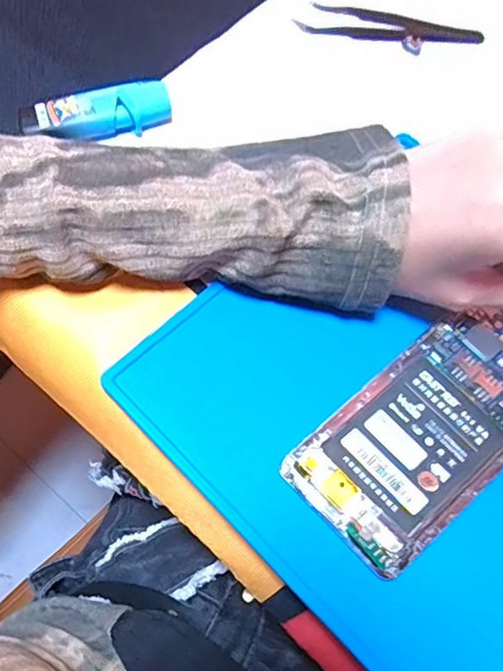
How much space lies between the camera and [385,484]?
25.0cm

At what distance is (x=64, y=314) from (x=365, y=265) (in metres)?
0.145

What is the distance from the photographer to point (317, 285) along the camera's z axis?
0.273 m

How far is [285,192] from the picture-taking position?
0.874 feet

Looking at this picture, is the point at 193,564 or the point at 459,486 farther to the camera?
the point at 193,564

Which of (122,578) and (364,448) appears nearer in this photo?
(364,448)

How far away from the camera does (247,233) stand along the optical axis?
0.847ft

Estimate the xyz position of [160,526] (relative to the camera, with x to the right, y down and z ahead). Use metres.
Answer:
(-0.062, 0.131, 0.348)

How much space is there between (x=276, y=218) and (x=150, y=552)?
0.222 metres

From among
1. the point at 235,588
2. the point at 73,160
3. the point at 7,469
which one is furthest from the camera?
the point at 7,469

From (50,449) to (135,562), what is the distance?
2.311 ft

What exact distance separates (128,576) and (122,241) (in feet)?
0.712

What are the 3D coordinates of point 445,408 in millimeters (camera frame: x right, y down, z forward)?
(92, 37, 273)

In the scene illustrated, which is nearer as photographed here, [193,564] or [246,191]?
[246,191]

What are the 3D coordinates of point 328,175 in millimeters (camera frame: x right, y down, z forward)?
(32, -69, 272)

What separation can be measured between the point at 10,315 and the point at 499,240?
227 millimetres

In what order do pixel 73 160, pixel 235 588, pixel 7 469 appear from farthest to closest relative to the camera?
pixel 7 469 → pixel 235 588 → pixel 73 160

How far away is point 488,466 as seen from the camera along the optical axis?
0.262 m

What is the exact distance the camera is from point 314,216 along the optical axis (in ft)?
0.871

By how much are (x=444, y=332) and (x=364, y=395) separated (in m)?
0.054

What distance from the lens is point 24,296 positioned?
0.272 metres

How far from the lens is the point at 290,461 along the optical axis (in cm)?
24.8

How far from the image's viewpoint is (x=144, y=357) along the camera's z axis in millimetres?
265
